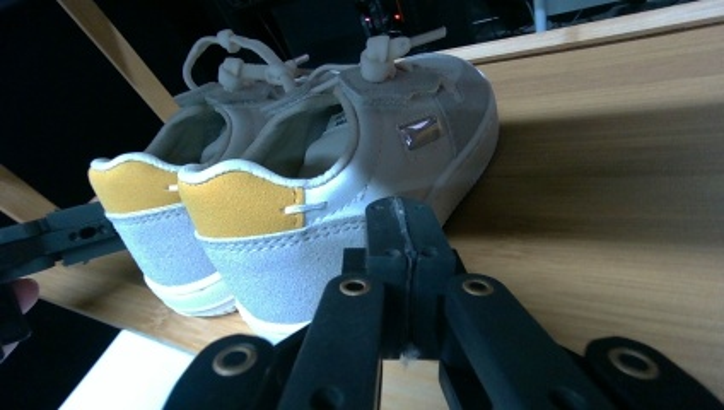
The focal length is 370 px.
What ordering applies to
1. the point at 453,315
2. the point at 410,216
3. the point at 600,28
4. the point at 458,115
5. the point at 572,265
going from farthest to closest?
the point at 600,28
the point at 458,115
the point at 572,265
the point at 410,216
the point at 453,315

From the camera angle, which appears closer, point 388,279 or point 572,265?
point 388,279

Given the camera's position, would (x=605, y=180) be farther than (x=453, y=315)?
Yes

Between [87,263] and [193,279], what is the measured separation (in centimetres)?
13.9

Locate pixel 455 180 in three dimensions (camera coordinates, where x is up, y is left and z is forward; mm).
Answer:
(9, -35, 137)

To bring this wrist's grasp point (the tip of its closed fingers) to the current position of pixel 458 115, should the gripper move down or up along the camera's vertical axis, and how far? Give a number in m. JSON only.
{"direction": "up", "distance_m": 0.042}

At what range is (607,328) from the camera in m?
0.104

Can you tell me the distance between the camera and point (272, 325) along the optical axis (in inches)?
4.51

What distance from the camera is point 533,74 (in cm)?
20.3

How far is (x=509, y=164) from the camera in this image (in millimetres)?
163

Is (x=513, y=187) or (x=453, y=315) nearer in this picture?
(x=453, y=315)

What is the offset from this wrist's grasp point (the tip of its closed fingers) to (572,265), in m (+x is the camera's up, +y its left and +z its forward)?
(-0.013, -0.060, 0.008)

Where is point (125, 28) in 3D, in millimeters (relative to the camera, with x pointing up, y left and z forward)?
(597, 797, 1245)

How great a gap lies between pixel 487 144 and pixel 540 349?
11.3 centimetres

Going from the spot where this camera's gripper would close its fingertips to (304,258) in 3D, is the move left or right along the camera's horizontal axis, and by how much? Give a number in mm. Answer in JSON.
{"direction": "left", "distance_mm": 24}

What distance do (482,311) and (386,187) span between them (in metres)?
0.050

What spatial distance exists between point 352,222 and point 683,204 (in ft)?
0.364

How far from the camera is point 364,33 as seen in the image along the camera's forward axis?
1705 mm

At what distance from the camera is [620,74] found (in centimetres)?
17.7

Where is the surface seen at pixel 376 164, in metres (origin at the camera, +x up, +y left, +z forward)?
(0.011, -0.004, 0.104)

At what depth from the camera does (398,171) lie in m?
0.110

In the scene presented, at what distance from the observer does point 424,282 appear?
75 mm

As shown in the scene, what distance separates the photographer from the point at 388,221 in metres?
0.088

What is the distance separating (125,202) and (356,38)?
1742mm

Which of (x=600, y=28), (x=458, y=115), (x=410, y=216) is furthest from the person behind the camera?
(x=600, y=28)

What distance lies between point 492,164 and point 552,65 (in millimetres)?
82

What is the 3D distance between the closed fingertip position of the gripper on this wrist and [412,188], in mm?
14
